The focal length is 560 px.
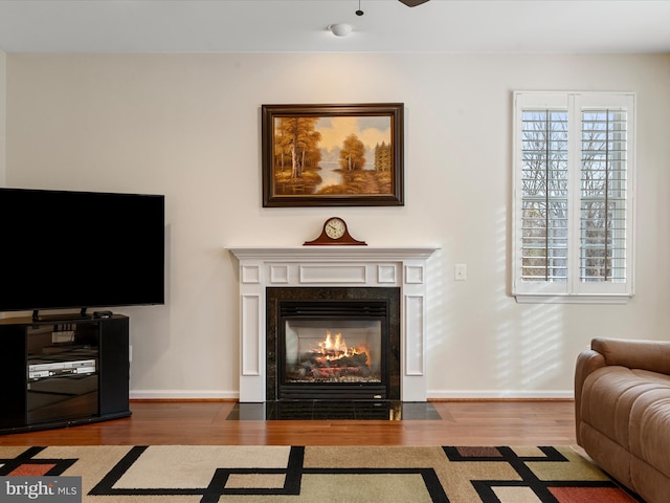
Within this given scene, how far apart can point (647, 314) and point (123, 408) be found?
13.1 ft

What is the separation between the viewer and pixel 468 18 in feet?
12.2

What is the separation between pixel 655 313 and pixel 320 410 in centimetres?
270

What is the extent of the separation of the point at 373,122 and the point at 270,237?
1.20 m

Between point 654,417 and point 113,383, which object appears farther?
point 113,383

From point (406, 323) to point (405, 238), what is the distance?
2.16 feet

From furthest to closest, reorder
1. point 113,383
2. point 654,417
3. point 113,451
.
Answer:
point 113,383 > point 113,451 > point 654,417

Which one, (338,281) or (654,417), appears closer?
(654,417)

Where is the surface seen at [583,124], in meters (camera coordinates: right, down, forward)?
(1.93, -0.99, 4.36)

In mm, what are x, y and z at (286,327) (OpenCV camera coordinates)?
(-382, 596, 4402)

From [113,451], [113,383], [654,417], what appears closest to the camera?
[654,417]

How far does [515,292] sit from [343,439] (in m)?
1.84

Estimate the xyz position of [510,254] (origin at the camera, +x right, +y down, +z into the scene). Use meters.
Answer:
(1.37, 0.02, 4.38)

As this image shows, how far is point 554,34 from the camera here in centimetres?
400

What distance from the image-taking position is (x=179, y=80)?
4383 mm

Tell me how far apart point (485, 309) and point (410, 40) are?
212cm

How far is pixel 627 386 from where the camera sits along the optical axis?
2633 millimetres

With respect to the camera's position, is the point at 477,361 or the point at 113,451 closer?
the point at 113,451

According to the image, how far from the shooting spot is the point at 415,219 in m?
4.39

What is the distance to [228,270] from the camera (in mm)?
4391

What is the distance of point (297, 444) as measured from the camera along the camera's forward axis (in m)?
3.32

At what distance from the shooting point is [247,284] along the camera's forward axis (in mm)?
4320

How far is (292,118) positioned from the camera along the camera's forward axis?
4.37 m
